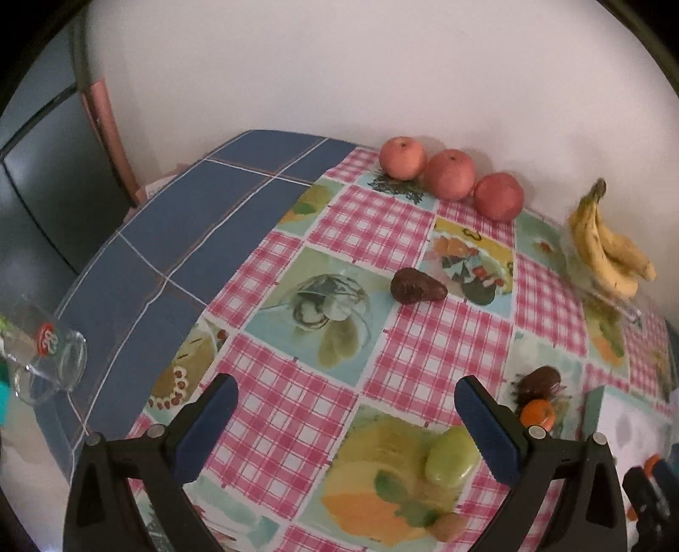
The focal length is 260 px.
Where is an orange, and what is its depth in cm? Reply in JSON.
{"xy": [537, 414], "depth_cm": 16.3}
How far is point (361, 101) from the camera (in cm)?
35.8
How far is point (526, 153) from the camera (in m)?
0.289
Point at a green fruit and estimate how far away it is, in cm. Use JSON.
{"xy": [452, 457], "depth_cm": 14.7}
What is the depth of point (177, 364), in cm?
20.7
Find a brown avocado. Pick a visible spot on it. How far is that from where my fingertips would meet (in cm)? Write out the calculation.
Where the fingertips would meet: at (343, 366), depth ≈ 13.1 cm
Brown avocado: at (416, 287), depth ≈ 22.5 cm
Ahead = object depth - fingertip depth = 22.5 - 13.1 = 9.4 cm
Right of the fingertips ≈ 6.5 cm
Down from the fingertips ≈ -4.5 cm
Straight-line distance = √(ahead² + right² + down²) = √(9.4² + 6.5² + (-4.5)²) = 12.3 cm
